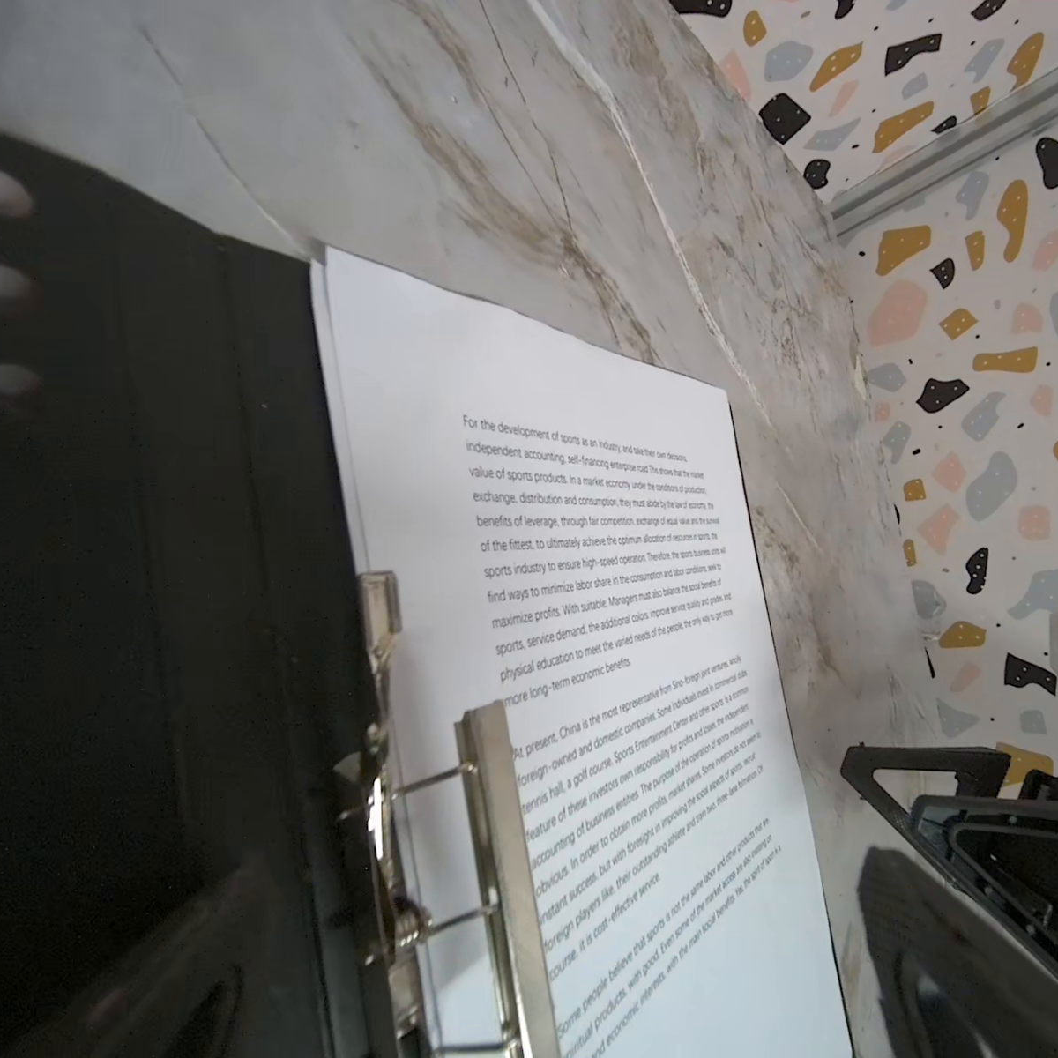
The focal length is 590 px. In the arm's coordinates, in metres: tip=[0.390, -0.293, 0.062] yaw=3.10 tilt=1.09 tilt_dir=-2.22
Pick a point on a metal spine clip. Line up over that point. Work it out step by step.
Metal spine clip: at (395, 923)
Going straight down, the gripper lands at: (405, 874)
Error right in the picture: about -0.005 m
Error up in the picture: about -0.007 m
Picture right, in the arm's axes = (cos(yaw), sin(yaw)) = (cos(3.10), sin(3.10)) = (-0.999, 0.042)
Picture up, in the arm's axes = (-sin(yaw), cos(yaw)) = (-0.042, -0.999)
Move = error right * picture right + error up * picture up = -0.005 * (-0.999, 0.042) + (-0.007) * (-0.042, -0.999) = (0.005, 0.007) m
New position = tip + move = (0.390, -0.293) + (0.005, 0.007) = (0.395, -0.286) m
Length of the move = sqrt(0.005^2 + 0.007^2) = 0.009 m
Lined up before the move (within 0.02 m)? 0.009 < 0.02, so yes
